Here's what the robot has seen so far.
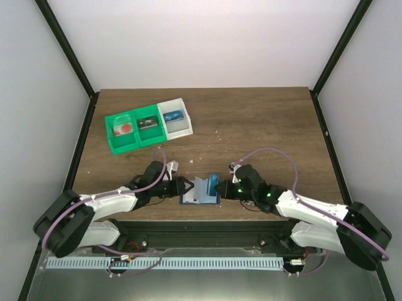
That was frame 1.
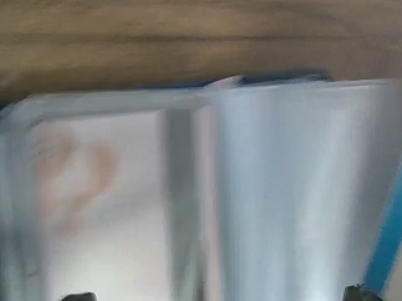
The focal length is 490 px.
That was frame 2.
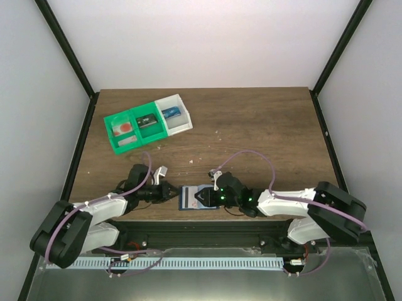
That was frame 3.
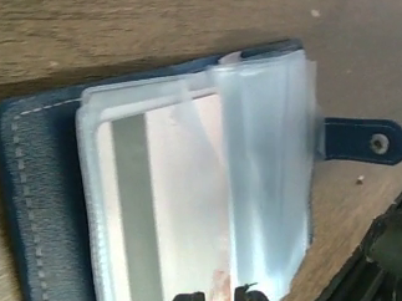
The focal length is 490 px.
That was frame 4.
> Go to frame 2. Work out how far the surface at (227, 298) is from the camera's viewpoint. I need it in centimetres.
Approximately 14.9 centimetres.
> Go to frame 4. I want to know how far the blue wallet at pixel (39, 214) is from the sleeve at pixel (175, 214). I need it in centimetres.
Around 4.6 centimetres, point to point.
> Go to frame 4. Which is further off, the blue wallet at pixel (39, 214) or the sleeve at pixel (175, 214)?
The sleeve is further.
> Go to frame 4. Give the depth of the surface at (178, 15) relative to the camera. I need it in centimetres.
15.5 centimetres, roughly.
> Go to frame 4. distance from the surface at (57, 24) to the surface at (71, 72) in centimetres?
My estimate is 1.2 centimetres.
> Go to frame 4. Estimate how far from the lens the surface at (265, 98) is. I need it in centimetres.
About 18.2 centimetres from the camera.
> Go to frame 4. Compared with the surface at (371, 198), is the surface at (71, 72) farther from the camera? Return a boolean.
false
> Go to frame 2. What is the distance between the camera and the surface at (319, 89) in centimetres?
Roughly 14.6 centimetres from the viewpoint.
